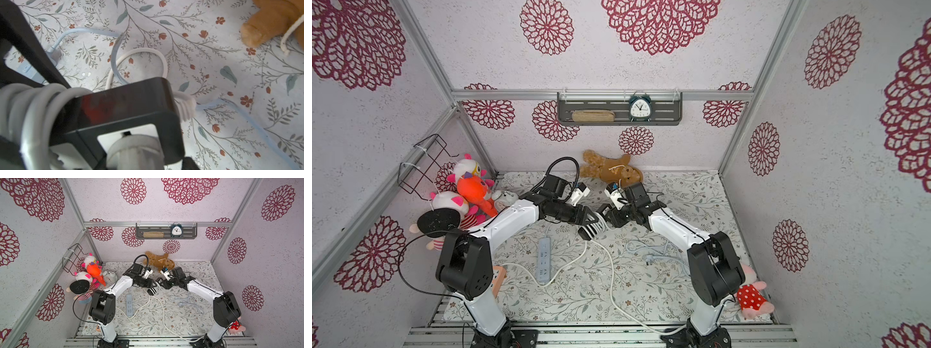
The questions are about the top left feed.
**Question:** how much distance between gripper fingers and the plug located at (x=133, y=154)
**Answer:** The gap is 25 mm.

